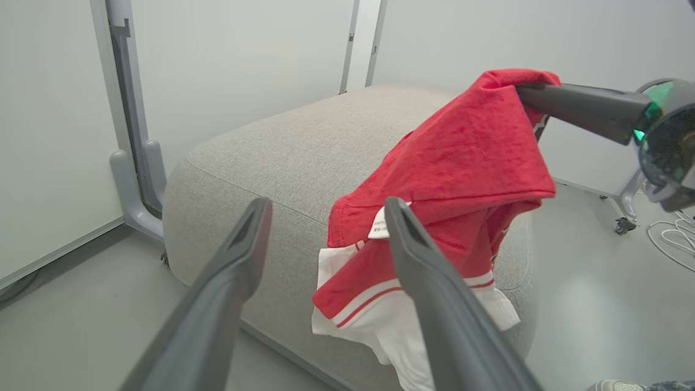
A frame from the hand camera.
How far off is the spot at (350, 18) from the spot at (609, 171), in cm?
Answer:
approx. 134.5 centimeters
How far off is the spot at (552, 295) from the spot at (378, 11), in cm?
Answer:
approx. 122.6 centimeters
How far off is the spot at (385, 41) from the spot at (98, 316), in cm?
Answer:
approx. 136.2 centimeters
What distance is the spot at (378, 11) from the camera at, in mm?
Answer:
approx. 1259 millimeters
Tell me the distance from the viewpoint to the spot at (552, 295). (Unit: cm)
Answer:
approx. 81.4 centimeters
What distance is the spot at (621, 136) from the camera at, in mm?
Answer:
approx. 158 millimeters
